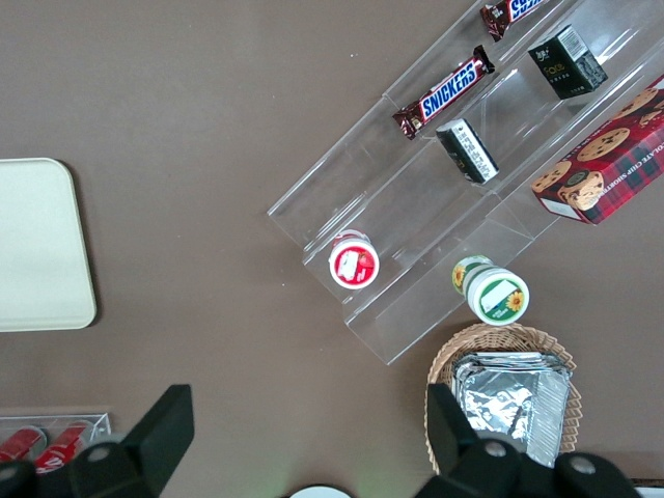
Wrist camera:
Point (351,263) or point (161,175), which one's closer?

Point (351,263).

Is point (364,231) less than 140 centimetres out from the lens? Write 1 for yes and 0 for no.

1

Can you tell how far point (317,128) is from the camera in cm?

57.1 centimetres.

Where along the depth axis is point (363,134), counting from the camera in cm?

57.1 centimetres.

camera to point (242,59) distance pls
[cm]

54.9 centimetres.

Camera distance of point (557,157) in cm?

53.5 centimetres.

